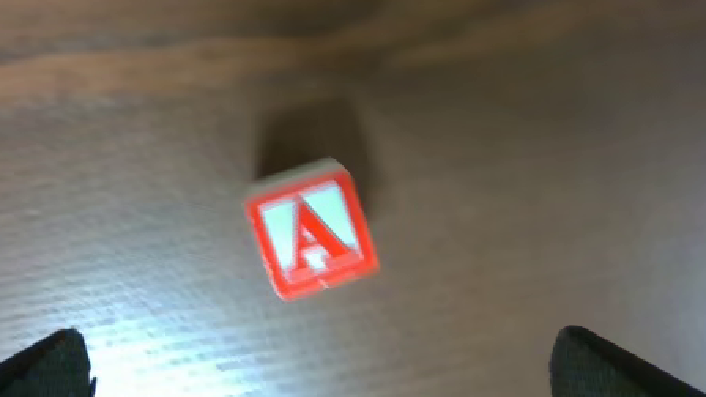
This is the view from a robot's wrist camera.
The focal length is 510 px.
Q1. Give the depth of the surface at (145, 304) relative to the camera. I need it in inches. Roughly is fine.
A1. Maybe 7 inches.

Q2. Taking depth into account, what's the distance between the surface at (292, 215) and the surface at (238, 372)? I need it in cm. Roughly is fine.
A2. Straight line: 7 centimetres.

